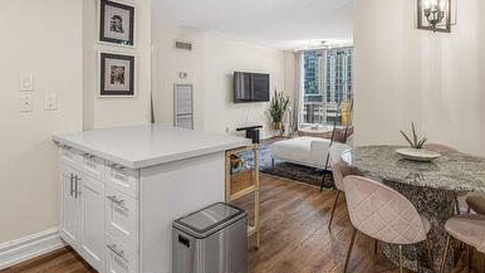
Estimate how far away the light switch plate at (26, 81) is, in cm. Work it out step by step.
Opposite edges: (26, 72), (26, 91)
True span: about 14.2 cm
Span in pixels = 91 - 72 = 19 px
Focal length: about 280 px
Depth = focal length * true span / span in pixels = 280 * 14.2 / 19 = 209.3 cm
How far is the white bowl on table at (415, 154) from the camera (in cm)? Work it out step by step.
Opposite edges: (395, 152), (440, 154)
True span: about 34.1 cm
Span in pixels = sqrt((440 - 395)^2 + (154 - 152)^2) = 45 px
Depth = focal length * true span / span in pixels = 280 * 34.1 / 45 = 212.2 cm
